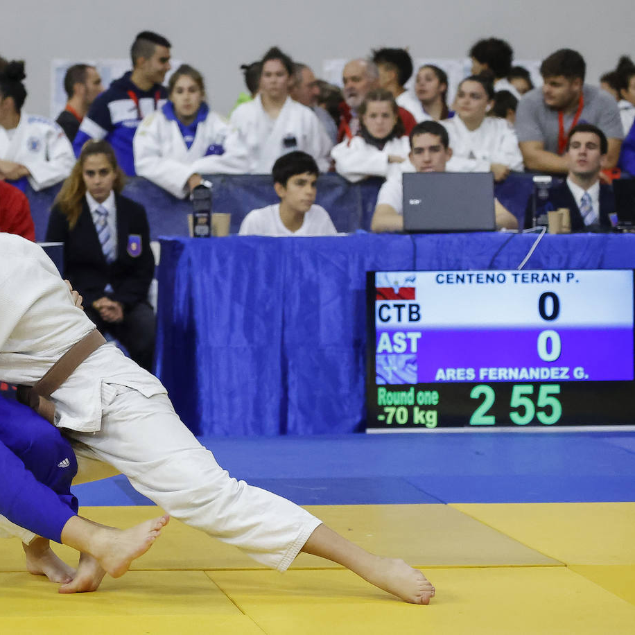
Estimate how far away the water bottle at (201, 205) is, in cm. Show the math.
Opposite edges: (201, 180), (201, 237)
True span: about 29.1 cm
Span in the image = 237 - 180 = 57 px
Focal length: about 2310 px
Depth = focal length * true span / span in the image = 2310 * 29.1 / 57 = 1179.3 cm
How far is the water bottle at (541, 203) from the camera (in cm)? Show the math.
Opposite edges: (542, 175), (542, 226)
True span: about 27.6 cm
Span in the image = 226 - 175 = 51 px
Depth = focal length * true span / span in the image = 2310 * 27.6 / 51 = 1250.1 cm
